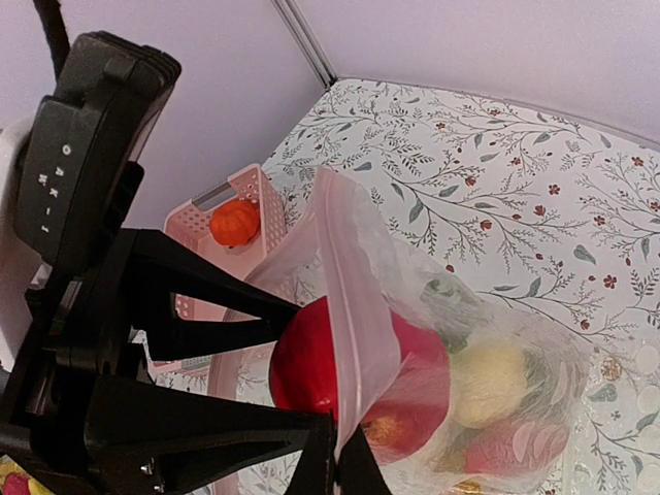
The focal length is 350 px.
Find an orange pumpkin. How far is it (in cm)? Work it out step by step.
Pixel: (234, 221)
Edges: (234, 199), (234, 245)
Apparent size = 245 - 199 = 46 px
Physical size ≈ 7.5 cm
Distance = focal length · physical size / apparent size = 350 · 7.5 / 46 = 57.1 cm
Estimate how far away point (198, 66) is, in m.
0.552
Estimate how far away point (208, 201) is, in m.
0.570
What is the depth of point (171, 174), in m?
0.601
